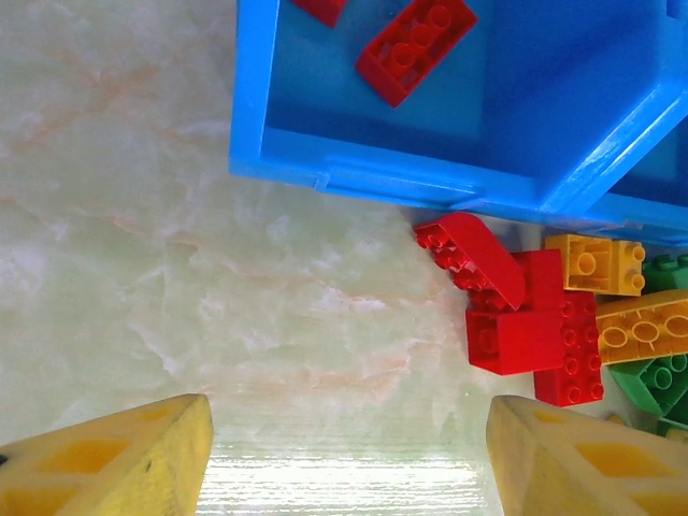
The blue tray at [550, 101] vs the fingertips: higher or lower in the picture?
higher

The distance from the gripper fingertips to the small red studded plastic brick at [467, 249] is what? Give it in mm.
roughly 138 mm

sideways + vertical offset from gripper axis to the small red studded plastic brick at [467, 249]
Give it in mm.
right: 59 mm, down: 28 mm

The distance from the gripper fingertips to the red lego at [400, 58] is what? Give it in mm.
roughly 186 mm

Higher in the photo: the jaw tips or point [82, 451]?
the jaw tips

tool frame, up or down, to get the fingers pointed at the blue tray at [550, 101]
up

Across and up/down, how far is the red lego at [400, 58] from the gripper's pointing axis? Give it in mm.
right: 25 mm, up: 56 mm

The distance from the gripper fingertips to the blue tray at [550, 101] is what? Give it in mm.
roughly 177 mm

